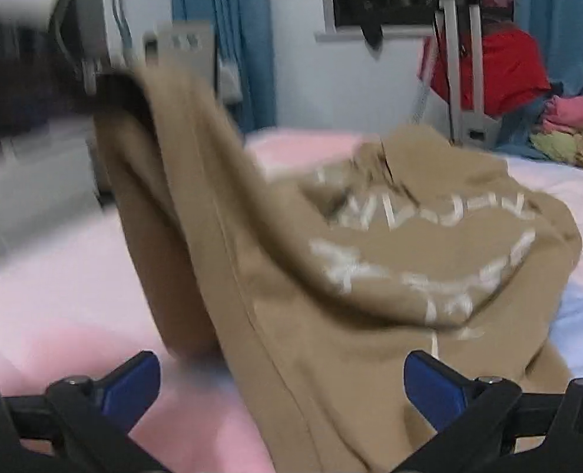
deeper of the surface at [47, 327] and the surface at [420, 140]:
surface at [420, 140]
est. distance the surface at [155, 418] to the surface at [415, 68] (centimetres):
166
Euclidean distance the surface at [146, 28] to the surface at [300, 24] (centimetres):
69
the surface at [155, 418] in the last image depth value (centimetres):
22
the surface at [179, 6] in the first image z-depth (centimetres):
185
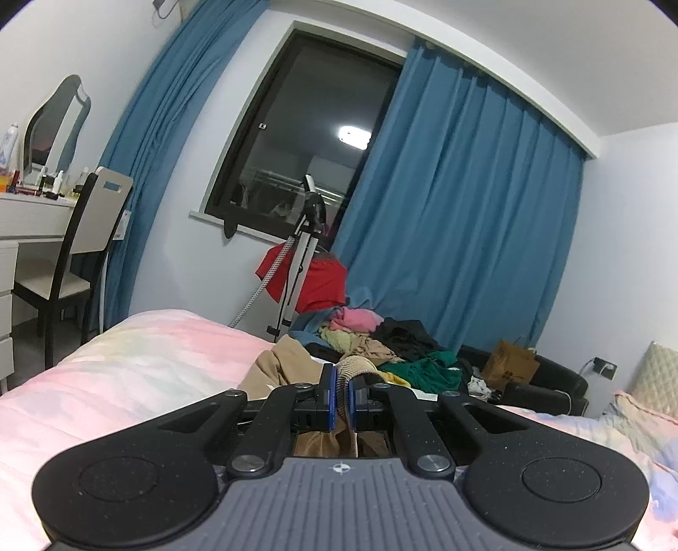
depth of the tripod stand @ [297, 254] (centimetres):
116
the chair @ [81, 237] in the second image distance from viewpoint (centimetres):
90
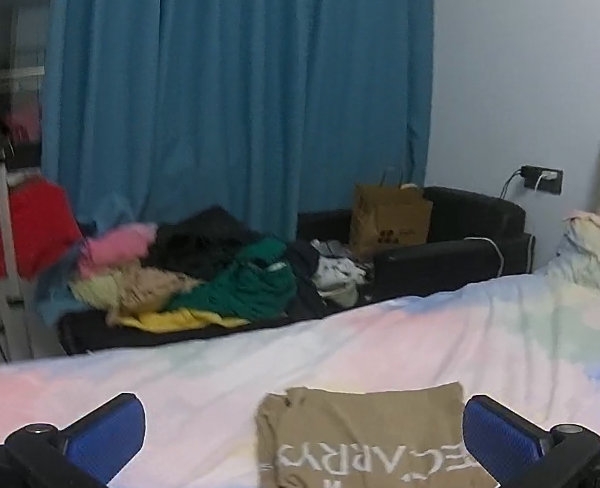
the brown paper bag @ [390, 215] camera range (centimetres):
188
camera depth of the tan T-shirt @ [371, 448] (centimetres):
51
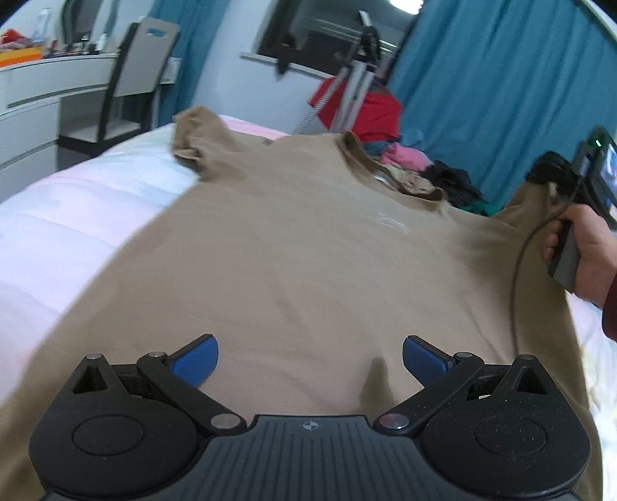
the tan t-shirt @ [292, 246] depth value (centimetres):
24
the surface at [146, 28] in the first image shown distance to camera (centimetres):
175
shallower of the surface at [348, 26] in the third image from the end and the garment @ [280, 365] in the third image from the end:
garment @ [280, 365] in the third image from the end
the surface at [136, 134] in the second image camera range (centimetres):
139
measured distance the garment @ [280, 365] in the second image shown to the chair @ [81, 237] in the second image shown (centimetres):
101
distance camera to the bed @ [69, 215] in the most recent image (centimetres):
19
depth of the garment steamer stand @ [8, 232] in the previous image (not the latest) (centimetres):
122
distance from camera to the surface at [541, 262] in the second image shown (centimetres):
189
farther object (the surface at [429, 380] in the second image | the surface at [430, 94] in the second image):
surface at [430, 94] in the second image
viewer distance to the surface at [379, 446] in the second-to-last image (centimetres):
51
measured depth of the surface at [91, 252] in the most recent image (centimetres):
17
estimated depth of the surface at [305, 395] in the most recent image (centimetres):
15
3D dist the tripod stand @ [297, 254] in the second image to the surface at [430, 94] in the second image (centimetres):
134
